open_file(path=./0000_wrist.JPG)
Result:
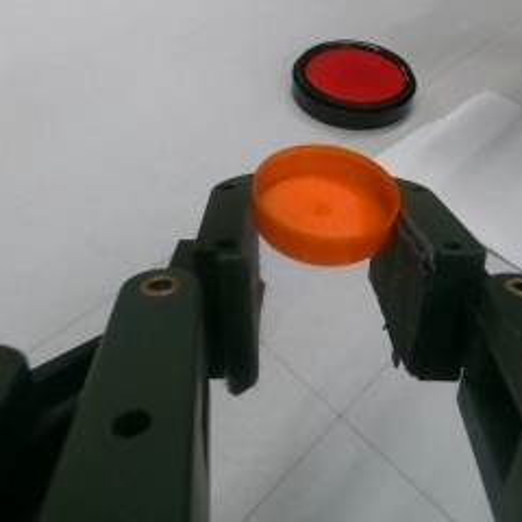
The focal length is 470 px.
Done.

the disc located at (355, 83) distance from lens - 0.257m
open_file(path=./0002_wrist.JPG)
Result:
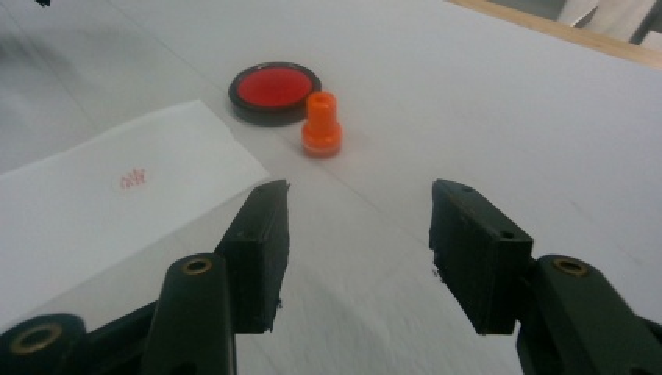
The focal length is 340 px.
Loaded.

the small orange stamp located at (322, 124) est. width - 0.021m
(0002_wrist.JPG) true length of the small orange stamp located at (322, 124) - 0.040m
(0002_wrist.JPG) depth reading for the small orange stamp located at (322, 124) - 0.204m
